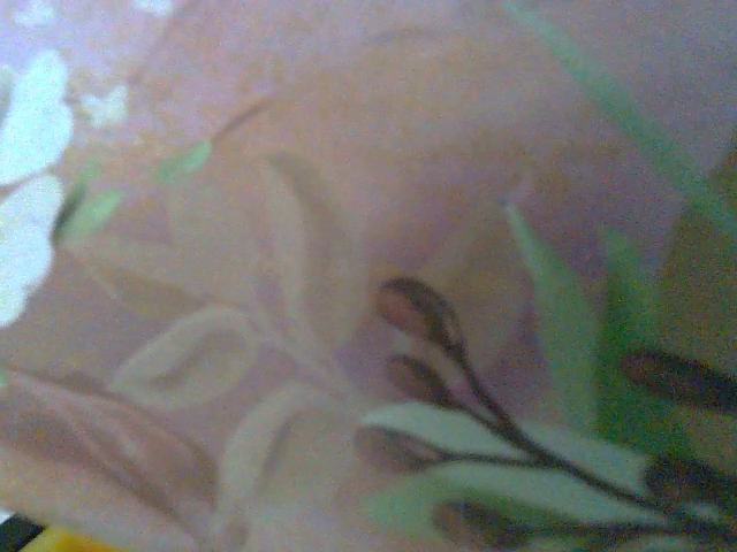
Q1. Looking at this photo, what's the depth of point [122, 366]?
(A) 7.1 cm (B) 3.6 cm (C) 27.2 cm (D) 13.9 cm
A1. D

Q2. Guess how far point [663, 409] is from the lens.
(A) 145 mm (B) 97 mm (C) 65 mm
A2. B

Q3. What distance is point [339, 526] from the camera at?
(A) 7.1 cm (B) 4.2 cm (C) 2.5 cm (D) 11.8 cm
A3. D

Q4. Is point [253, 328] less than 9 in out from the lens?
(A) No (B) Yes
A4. B

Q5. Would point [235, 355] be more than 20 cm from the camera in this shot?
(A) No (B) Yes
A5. A

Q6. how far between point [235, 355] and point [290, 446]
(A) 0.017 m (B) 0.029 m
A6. B

